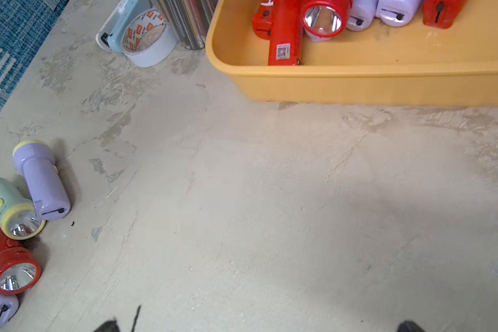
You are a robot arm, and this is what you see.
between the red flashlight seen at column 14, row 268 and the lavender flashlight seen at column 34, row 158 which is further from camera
The lavender flashlight.
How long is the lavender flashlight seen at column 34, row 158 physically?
11.8 cm.
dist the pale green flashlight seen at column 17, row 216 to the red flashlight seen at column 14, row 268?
6.6 cm.
